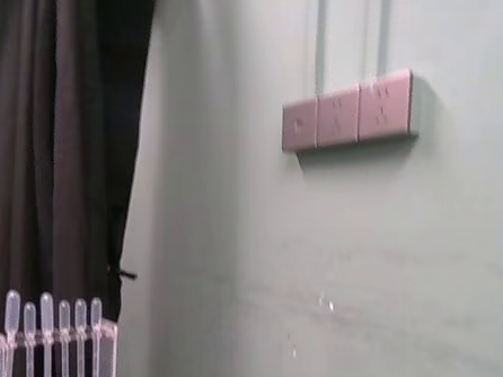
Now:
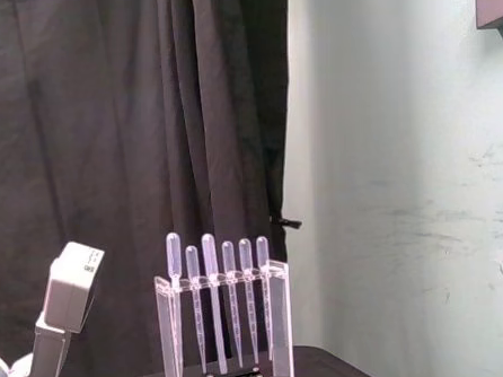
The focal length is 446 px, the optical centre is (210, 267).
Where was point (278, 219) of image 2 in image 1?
[115, 269]
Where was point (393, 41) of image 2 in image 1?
[225, 138]
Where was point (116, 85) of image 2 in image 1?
out of view
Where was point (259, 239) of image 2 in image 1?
[94, 302]
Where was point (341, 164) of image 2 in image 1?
[177, 228]
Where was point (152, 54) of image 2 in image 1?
[9, 98]
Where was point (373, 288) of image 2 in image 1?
[194, 341]
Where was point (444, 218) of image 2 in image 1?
[252, 289]
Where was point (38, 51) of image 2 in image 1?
out of view
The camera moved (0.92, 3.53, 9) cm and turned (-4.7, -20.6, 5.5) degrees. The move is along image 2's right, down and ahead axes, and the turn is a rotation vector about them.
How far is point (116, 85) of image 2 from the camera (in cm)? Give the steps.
Same point in image 1: out of view, so can't triangulate
Estimated depth ~ 108.8 cm
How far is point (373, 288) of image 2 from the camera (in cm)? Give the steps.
Same point in image 1: (194, 341)
Lens distortion: small
Corrected for the turn = (194, 341) rotated by (4.7, 20.6, -5.5) degrees = (365, 300)
Parallax in y = 300 - 288 = 12 px
Pixels from centre = 300 - 267 = 33 px
Depth = (focal length * move down - pixels from centre * move ahead) / parallax = (446 * 3.53 - 33 * 9) / 12 = (1574.38 - 297) / 12 = 1277.38 / 12 = 106.4 cm
